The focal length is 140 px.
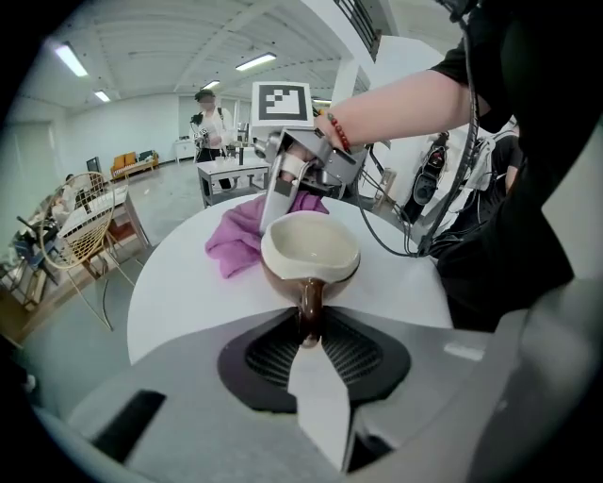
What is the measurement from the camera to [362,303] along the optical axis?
0.17m

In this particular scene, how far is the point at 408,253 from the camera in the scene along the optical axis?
25.0 centimetres

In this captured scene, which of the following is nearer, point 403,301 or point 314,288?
point 314,288

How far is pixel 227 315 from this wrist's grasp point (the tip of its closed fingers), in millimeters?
99

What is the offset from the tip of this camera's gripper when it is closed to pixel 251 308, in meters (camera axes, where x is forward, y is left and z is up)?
(0.032, 0.069, -0.024)

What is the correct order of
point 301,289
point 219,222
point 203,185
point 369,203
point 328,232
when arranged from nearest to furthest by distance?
point 301,289 < point 328,232 < point 219,222 < point 203,185 < point 369,203

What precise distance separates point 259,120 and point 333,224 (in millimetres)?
133

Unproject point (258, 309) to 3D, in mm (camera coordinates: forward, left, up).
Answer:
(143, 53, -78)

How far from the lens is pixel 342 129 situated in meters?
0.15

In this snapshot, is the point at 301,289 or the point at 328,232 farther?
the point at 328,232

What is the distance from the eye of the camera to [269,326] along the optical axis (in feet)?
0.25

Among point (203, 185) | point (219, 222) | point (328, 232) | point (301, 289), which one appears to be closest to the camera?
point (301, 289)

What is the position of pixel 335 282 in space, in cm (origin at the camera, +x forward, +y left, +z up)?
(11.6, -2.5, -3.7)

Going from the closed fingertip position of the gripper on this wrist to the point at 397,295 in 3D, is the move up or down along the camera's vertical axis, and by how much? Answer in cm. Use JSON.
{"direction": "down", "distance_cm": 2.9}

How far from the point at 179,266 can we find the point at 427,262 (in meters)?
0.43

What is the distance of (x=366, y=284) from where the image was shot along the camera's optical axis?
0.19 meters

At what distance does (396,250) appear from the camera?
0.26m

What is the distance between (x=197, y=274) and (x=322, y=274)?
0.539 ft

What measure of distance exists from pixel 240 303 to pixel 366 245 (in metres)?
0.22

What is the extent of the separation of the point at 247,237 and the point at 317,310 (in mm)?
108

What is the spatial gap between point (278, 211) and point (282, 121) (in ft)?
0.32

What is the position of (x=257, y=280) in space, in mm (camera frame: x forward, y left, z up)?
(171, 61, -53)

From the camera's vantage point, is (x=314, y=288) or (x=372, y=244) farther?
(x=372, y=244)

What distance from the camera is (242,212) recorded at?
0.555 ft

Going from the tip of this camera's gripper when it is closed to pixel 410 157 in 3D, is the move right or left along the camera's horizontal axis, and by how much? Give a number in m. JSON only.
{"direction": "right", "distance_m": 1.749}

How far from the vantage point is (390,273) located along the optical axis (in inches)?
8.26

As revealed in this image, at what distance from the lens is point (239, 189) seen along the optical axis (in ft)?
5.04
